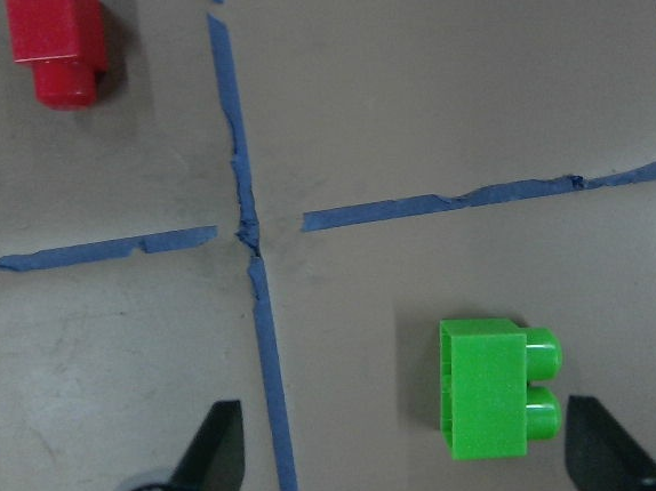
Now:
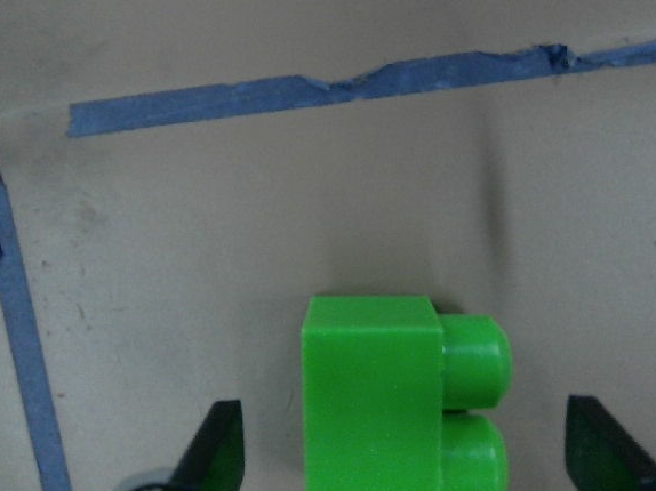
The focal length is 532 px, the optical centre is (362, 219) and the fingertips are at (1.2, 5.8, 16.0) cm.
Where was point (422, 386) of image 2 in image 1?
[515, 367]
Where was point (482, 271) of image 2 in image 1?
[538, 301]
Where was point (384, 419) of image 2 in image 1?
[496, 386]
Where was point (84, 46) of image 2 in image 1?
[312, 181]
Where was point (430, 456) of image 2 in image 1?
[520, 406]
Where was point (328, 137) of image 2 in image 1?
[450, 228]
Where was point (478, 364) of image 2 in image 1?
[543, 355]
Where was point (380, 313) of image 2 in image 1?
[487, 327]
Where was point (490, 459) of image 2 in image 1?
[551, 409]
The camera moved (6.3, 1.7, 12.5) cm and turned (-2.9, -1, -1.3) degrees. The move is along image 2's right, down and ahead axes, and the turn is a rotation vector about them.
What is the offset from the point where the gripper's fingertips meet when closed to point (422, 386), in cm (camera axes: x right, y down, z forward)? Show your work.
Same point in image 1: (515, 367)
Lens distortion: small
Corrected for the turn = (515, 367) rotated by (2.9, 1, 1.3) degrees = (520, 343)
Shift in x = 520 - 422 = 98 px
Pixels from centre = 520 - 362 = 158 px
Depth = (focal length * move right - pixels from centre * move ahead) / shift = (532 * 6.3 - 158 * 12.5) / 98 = (3351.6 - 1975) / 98 = 1376.6 / 98 = 14.0 cm
Right of the camera = (x - centre x) * depth / focal length = (422 - 362) * 14.0 / 532 = 1.6 cm
Down from the camera = (y - centre y) * depth / focal length = (386 - 219) * 14.0 / 532 = 4.4 cm
From the fingertips = (right, down, depth) - fingertips = (1.6, 4.4, 14.0) - (1.2, 5.8, 16.0) = (0.4, -1.4, -2.0) cm
Would the fingertips close on that exact spot? maybe
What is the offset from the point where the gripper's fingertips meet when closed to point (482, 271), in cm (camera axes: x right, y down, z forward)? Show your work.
Same point in image 1: (538, 301)
Lens distortion: small
Corrected for the turn = (538, 301) rotated by (2.9, 1, 1.3) degrees = (546, 278)
Shift in x = 546 - 482 = 64 px
Pixels from centre = 546 - 362 = 184 px
Depth = (focal length * move right - pixels from centre * move ahead) / shift = (532 * 6.3 - 184 * 12.5) / 64 = (3351.6 - 2300) / 64 = 1051.6 / 64 = 16.4 cm
Right of the camera = (x - centre x) * depth / focal length = (482 - 362) * 16.4 / 532 = 3.7 cm
Down from the camera = (y - centre y) * depth / focal length = (271 - 219) * 16.4 / 532 = 1.6 cm
From the fingertips = (right, down, depth) - fingertips = (3.7, 1.6, 16.4) - (1.2, 5.8, 16.0) = (2.5, -4.2, 0.4) cm
Would the fingertips close on that exact spot? no
